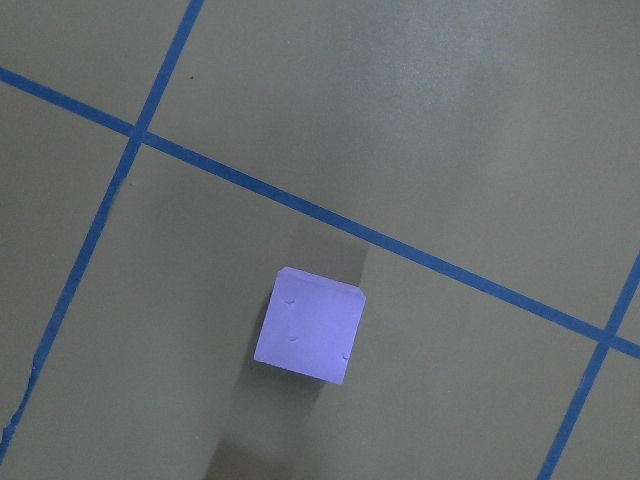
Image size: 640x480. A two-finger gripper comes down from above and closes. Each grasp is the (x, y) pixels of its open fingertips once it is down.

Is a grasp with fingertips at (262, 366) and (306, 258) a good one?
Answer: Yes

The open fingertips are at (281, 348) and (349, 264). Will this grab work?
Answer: No

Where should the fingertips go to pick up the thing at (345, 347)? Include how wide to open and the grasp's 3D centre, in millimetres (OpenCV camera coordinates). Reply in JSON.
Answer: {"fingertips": [[256, 303], [366, 335]], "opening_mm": 85, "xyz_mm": [-6, 60, 341]}

